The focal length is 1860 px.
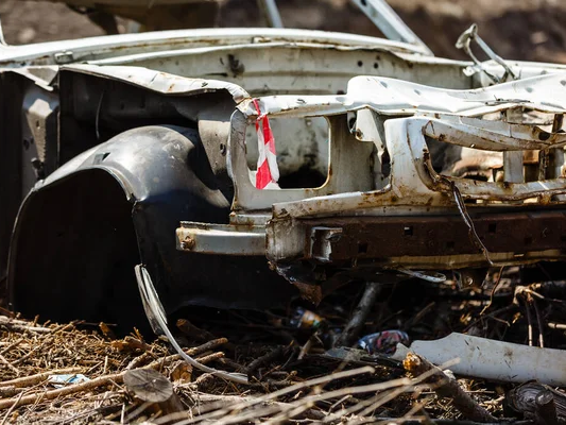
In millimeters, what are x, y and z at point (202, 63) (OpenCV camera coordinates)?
(-373, -690, 8602)

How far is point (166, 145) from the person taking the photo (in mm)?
7184

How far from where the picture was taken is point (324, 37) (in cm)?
1002

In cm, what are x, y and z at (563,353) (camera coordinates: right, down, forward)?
(101, 51, 672)

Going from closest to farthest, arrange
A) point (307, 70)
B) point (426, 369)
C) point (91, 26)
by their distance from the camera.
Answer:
1. point (426, 369)
2. point (307, 70)
3. point (91, 26)

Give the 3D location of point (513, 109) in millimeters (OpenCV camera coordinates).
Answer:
(833, -370, 6718)

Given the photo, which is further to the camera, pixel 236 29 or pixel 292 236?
pixel 236 29

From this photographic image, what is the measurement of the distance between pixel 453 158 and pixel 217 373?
2.39 m

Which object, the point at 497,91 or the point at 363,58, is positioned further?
the point at 363,58

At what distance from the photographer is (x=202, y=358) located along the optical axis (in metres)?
6.78

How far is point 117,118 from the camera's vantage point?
8.09m

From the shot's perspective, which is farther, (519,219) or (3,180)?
(3,180)

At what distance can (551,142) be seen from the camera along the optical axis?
255 inches

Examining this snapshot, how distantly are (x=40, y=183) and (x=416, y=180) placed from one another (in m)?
2.14

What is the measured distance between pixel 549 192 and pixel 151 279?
1.50 m

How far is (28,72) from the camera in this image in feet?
29.1

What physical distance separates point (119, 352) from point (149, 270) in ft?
1.48

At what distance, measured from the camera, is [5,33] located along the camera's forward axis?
9.93m

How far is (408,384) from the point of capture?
16.8 feet

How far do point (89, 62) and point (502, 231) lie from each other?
3084mm

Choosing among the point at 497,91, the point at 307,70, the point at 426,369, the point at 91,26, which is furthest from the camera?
the point at 91,26

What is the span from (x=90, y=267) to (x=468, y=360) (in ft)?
8.14

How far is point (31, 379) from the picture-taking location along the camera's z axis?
6.63 m
